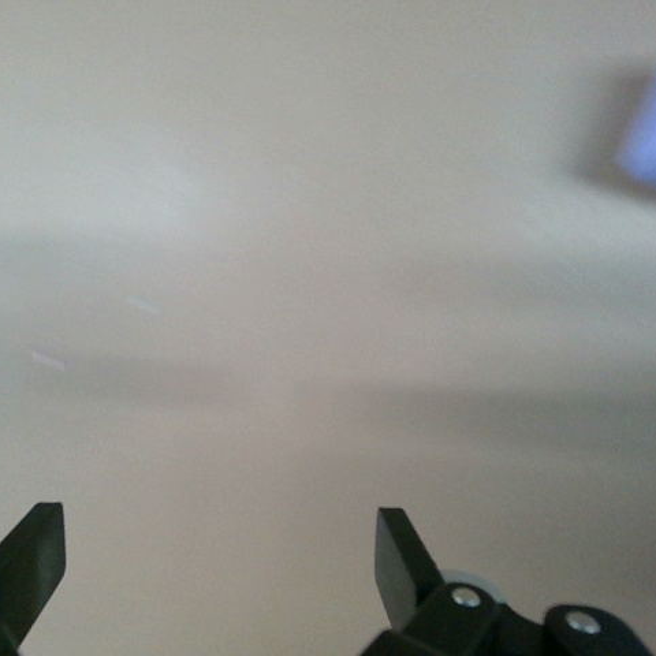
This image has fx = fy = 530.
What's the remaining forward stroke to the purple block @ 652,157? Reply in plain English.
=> The approach depth from the fingertips to the purple block @ 652,157 is about 15.7 cm.
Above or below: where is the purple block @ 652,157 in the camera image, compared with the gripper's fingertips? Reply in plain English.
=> In the camera image, the purple block @ 652,157 is above the gripper's fingertips.
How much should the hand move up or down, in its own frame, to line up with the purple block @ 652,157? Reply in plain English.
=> The up/down move of the end effector in its own frame that lines it up with the purple block @ 652,157 is 15.2 cm up.
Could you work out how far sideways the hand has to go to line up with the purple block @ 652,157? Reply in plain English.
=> The left/right gap between the gripper fingers and the purple block @ 652,157 measures 24.3 cm to the right.
